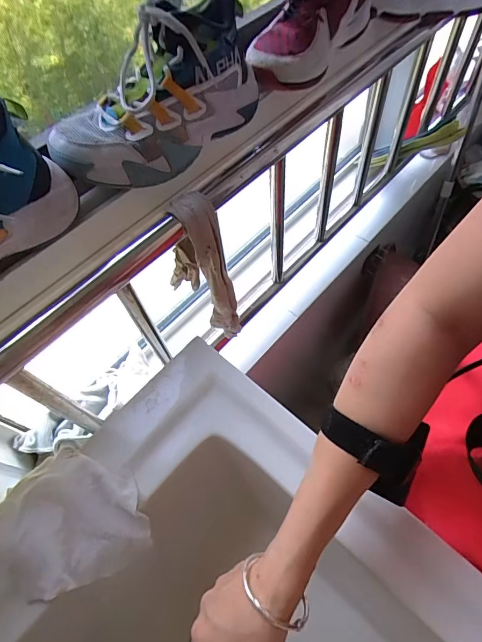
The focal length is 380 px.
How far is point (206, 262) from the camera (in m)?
0.482
